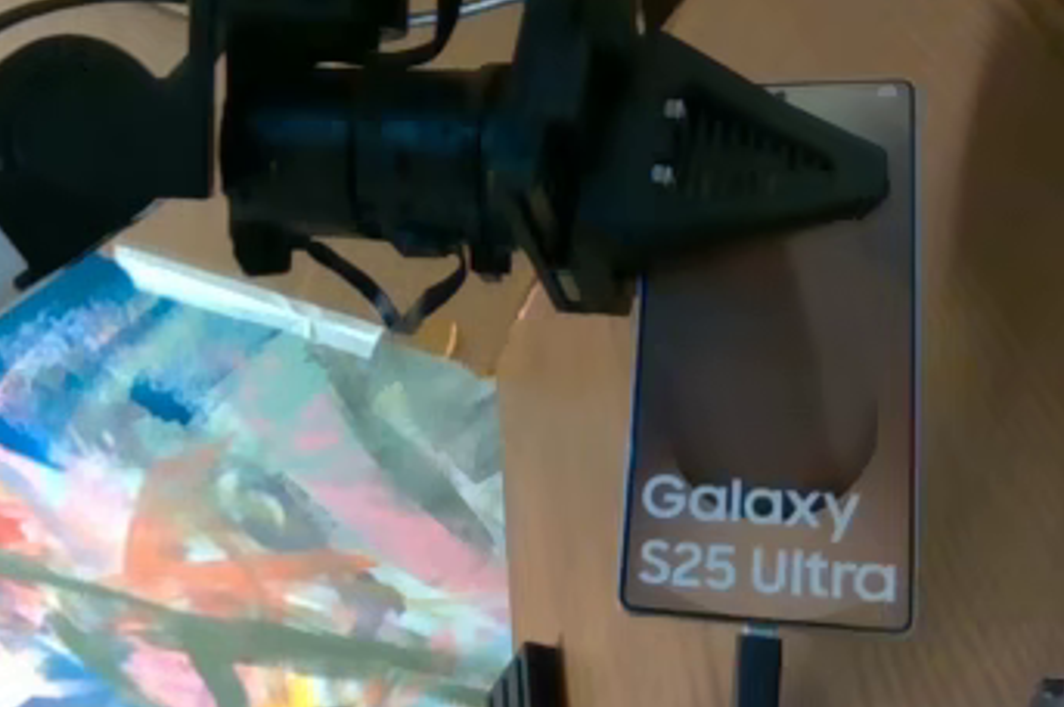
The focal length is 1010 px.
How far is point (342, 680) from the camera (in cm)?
123.8
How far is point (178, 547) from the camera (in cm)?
108.9
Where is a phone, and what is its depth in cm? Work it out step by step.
Position in the image: (773, 488)
Edges: (636, 347), (915, 357)
Size in the image = sqrt((915 - 636)^2 + (357 - 347)^2) = 279 px
Real size ≈ 7.6 cm
Distance from the camera = focal length * real size / size in the image = 1010 * 7.6 / 279 = 27.5 cm
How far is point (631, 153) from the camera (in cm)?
28.5
